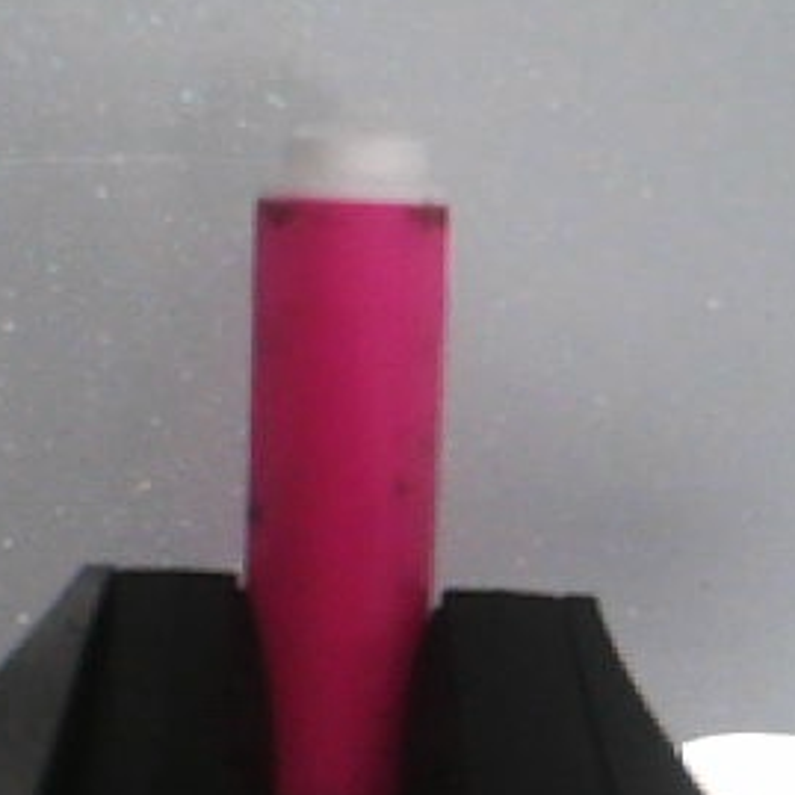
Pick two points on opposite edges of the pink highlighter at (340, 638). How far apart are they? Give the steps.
True size ≈ 1.2 cm
Endpoints: (261, 637), (418, 640)
Size in the image = sqrt((418 - 261)^2 + (640 - 637)^2) = 157 px
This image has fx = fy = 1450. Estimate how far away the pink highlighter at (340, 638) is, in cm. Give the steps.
Depth = focal length * true size / size in the image = 1450 * 1.2 / 157 = 11.1 cm
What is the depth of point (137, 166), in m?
0.15
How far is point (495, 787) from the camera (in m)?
0.09
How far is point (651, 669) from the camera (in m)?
0.16
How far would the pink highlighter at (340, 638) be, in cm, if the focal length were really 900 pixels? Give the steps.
Depth = focal length * true size / size in the image = 900 * 1.2 / 157 = 6.9 cm
